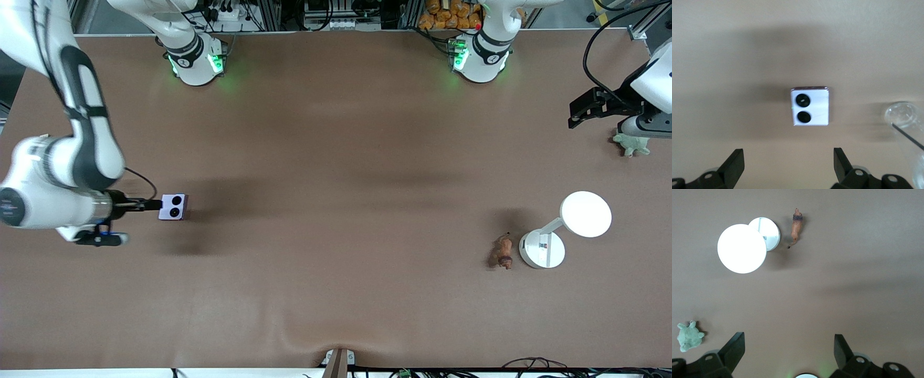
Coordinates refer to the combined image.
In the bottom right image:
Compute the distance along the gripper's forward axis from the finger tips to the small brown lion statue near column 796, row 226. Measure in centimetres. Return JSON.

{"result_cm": 36.6}

